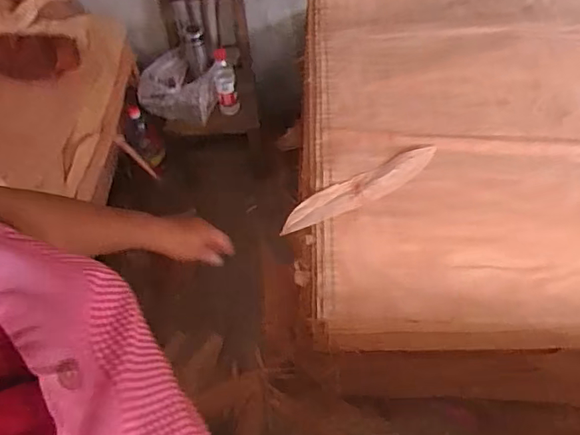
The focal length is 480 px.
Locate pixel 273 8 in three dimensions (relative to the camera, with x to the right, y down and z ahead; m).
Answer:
(-0.055, -0.719, 1.653)

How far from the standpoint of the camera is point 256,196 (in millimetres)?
1843

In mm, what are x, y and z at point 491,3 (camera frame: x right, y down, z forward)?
(679, -721, 1585)

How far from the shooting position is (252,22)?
1.71 m

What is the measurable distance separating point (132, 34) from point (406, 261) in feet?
4.15

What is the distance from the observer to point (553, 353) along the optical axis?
47.74 inches

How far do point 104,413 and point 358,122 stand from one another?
1115 millimetres

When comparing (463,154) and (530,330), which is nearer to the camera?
(530,330)

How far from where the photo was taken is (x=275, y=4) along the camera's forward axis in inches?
64.59

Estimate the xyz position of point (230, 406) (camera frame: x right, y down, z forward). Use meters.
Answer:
(-0.169, 0.540, 1.378)

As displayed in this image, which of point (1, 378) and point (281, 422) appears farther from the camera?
point (281, 422)

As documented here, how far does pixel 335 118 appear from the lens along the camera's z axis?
129.8 centimetres

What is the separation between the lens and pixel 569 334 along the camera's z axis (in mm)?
1025

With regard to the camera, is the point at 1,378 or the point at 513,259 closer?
the point at 1,378

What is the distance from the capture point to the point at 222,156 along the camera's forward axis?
77.49 inches

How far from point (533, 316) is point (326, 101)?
773 mm

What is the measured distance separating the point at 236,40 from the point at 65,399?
1566 mm

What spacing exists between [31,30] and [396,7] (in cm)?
120.3

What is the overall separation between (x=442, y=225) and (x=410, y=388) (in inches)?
19.39

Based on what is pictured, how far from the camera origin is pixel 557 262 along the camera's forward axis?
1077 millimetres

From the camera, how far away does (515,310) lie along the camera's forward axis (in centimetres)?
104.3

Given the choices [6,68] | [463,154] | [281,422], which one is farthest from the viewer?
[6,68]

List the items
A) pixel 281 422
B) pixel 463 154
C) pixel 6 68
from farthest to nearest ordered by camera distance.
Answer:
1. pixel 6 68
2. pixel 281 422
3. pixel 463 154
